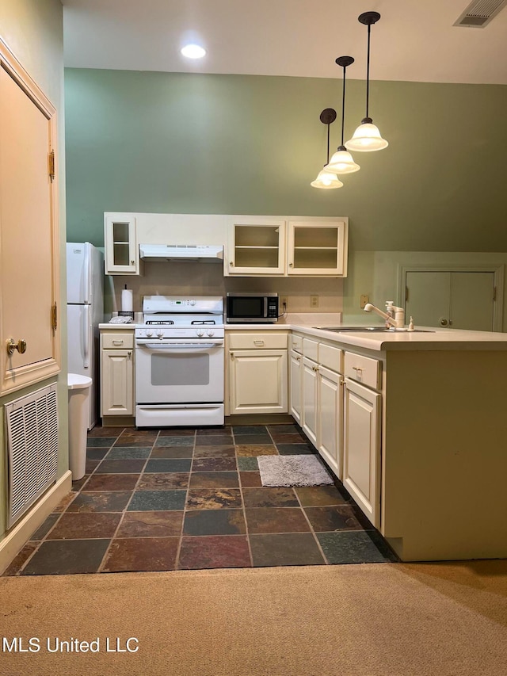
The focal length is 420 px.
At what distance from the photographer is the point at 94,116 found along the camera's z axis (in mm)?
3188

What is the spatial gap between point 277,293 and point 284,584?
2.91m

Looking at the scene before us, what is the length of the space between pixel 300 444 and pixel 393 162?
2.48 m

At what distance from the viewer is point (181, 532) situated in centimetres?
187

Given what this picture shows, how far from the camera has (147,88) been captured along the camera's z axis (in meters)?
3.04

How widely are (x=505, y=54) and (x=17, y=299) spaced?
3.22 metres

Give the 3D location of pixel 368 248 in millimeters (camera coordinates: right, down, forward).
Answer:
(1146, -890, 4191)

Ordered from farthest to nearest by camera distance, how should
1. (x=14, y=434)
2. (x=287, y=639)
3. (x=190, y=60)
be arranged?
1. (x=190, y=60)
2. (x=14, y=434)
3. (x=287, y=639)

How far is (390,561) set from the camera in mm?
1670

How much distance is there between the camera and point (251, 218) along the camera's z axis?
376 centimetres

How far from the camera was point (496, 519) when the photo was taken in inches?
65.7

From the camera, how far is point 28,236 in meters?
1.79

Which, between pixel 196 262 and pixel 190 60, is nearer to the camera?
pixel 190 60

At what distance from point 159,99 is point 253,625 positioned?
129 inches

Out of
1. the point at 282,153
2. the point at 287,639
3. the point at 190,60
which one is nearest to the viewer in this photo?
the point at 287,639

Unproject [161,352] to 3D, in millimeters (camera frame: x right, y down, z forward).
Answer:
(-763, 118, 3484)

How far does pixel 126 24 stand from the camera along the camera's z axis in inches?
96.0

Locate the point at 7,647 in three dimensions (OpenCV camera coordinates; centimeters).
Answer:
(-71, 90, 122)

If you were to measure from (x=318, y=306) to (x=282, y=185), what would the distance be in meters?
1.21

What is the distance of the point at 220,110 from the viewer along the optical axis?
10.5 ft

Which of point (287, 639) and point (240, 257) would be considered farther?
point (240, 257)

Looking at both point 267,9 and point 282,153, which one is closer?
point 267,9

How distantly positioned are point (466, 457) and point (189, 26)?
270cm
